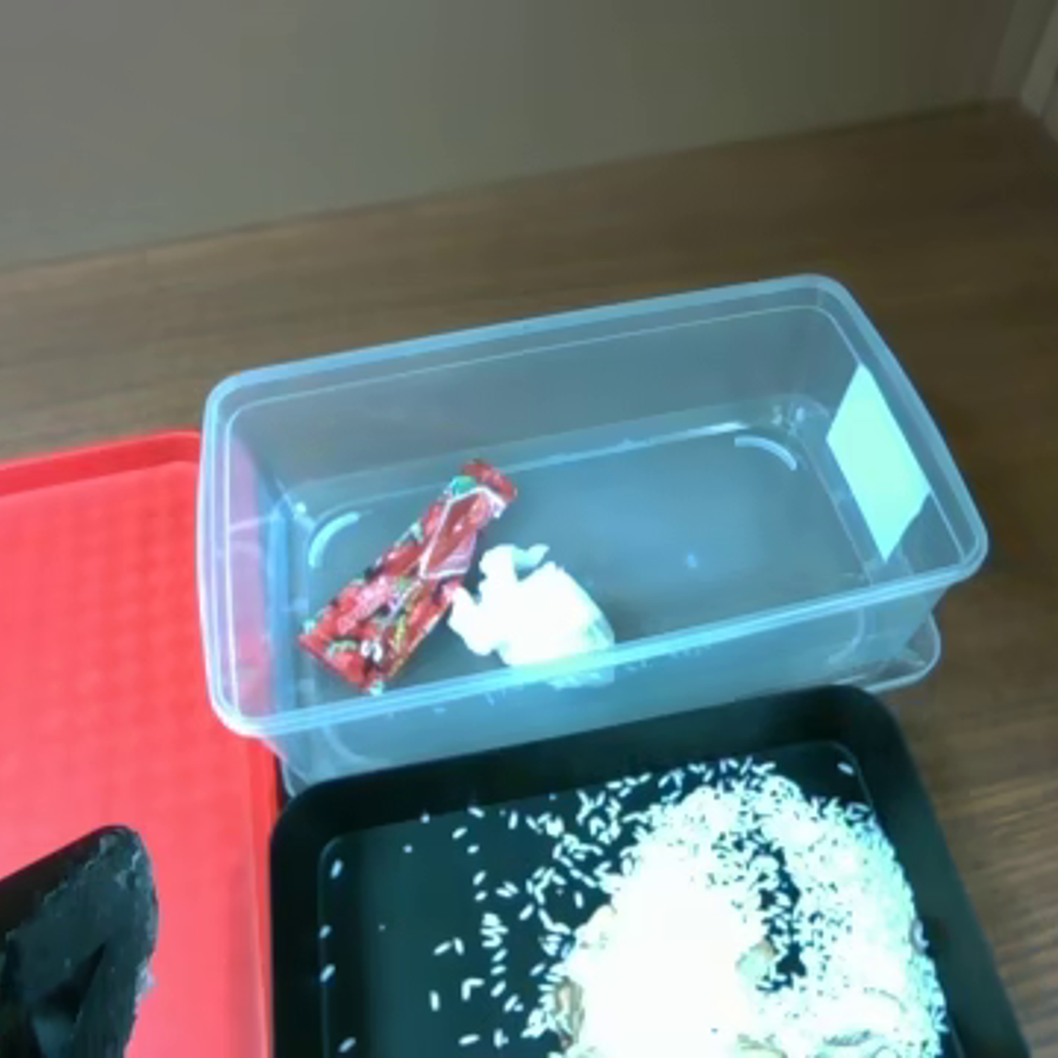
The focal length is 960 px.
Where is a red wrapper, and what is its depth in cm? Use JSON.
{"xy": [377, 618], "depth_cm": 46.1}
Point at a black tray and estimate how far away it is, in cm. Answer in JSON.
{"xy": [365, 921], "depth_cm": 39.9}
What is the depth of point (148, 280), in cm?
62.9
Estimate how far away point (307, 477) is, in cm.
49.7
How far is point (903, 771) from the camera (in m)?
0.410
